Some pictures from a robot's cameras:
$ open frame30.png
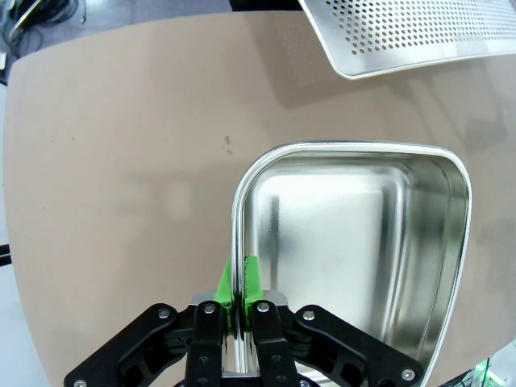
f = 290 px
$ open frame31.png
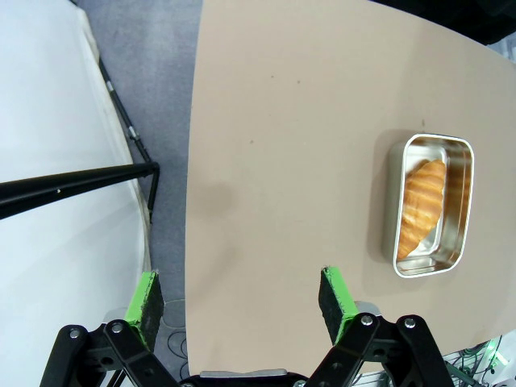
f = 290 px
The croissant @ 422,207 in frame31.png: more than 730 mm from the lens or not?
Nope
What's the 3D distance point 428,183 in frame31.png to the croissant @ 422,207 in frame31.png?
Roughly 33 mm
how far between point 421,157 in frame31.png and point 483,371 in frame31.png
Roughly 777 mm
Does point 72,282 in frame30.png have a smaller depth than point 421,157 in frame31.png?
Yep
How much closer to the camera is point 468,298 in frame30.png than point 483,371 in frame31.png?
226 mm
